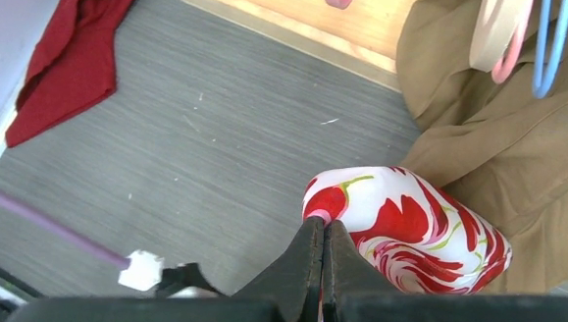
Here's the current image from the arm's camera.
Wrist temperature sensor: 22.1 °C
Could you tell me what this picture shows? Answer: A robot's dark gripper is over a grey surface with a white and red patterned cloth at its tips, with a plain red cloth, a brown cloth and a few partly visible objects around it.
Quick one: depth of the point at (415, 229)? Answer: 8.3 inches
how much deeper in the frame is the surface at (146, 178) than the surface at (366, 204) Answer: 16.4 inches
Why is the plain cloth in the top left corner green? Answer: It's red, not green.
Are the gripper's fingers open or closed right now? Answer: Closed, or nearly so.
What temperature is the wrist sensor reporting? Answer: The wrist sensor reports 22.1 °C.
